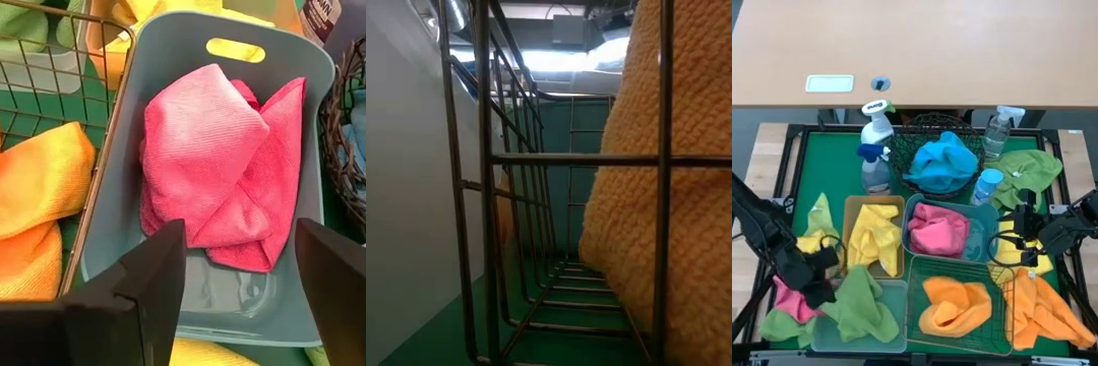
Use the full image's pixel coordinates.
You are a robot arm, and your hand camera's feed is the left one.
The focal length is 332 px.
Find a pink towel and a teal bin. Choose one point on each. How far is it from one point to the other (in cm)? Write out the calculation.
Pink towel: at (216, 162), depth ≈ 26.8 cm
Teal bin: at (318, 83), depth ≈ 32.6 cm
Difference in the image plane ≈ 13.1 cm
Depth difference = 32.6 - 26.8 = 5.8 cm
Total distance = sqrt(difference in the image plane^2 + depth difference^2) = sqrt(13.1^2 + 5.8^2) = 14.3 cm
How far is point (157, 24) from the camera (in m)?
0.300
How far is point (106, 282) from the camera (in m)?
0.066
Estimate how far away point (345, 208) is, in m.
0.357
